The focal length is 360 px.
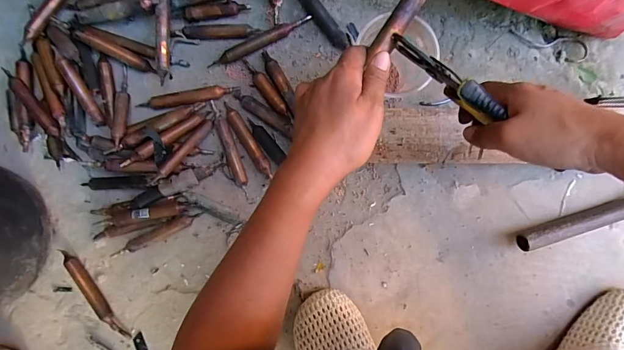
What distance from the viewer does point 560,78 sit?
1.667 feet

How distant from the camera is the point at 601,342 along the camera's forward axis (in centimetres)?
47.3

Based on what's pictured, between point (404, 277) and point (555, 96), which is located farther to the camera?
point (404, 277)

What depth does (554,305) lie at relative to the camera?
520mm

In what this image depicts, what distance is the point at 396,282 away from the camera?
52.4cm

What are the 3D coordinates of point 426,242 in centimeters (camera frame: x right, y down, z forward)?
(16.4, 9.7, 51.9)

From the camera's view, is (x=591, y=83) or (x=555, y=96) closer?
(x=555, y=96)

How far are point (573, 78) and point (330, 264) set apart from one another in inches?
17.01

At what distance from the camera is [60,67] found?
0.490 meters

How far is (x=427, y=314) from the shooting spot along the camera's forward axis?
0.521 meters

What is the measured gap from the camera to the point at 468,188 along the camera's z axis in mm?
514

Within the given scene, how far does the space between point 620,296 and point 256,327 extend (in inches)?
20.03

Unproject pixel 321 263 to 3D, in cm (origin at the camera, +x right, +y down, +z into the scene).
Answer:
(1.4, 12.9, 53.1)

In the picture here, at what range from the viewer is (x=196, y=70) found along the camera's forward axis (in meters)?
0.527

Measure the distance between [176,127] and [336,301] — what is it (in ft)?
1.071

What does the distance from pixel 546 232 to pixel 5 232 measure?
68.6cm

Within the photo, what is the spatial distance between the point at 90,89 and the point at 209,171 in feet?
0.655

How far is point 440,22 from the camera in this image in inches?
19.94

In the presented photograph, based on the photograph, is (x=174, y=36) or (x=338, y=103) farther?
(x=174, y=36)

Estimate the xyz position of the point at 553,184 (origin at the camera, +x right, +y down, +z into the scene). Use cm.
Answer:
(33.8, 1.3, 50.8)

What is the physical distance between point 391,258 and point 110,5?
1.694 feet
